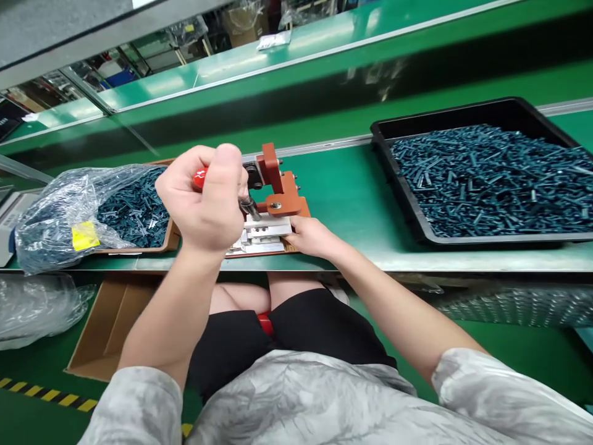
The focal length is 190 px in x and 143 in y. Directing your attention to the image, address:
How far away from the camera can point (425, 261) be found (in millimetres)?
405

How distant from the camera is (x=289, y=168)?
0.54 metres

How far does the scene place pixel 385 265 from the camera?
0.41 metres

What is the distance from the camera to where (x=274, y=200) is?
0.992 feet

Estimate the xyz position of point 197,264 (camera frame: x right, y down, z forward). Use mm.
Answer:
(-86, 50, 154)

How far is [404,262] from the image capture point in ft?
1.33

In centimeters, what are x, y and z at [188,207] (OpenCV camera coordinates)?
(-7.3, -1.4, 11.8)

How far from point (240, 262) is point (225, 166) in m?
0.34

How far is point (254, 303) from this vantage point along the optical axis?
58.7 cm

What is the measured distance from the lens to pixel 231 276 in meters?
1.45

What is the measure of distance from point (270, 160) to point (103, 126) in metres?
1.32

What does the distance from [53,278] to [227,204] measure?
1898 millimetres

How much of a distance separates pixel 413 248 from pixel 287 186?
10.90 inches

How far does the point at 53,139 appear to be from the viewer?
3.194ft

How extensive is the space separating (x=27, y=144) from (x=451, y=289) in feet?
9.58

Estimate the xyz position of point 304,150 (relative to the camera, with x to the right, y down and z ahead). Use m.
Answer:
(0.016, -0.261, 0.555)

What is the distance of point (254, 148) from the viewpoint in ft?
3.29

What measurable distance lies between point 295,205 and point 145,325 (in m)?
0.28
